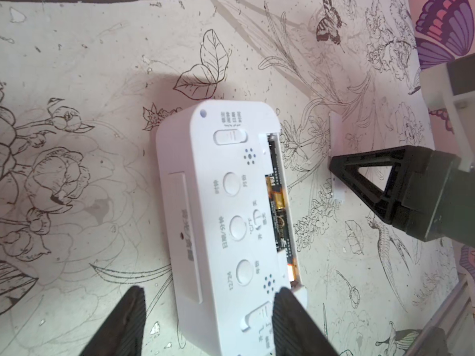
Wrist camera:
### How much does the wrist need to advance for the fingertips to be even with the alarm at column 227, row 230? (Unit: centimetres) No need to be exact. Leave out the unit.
5

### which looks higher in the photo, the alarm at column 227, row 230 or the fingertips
the alarm at column 227, row 230

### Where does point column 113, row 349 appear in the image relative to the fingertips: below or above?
below

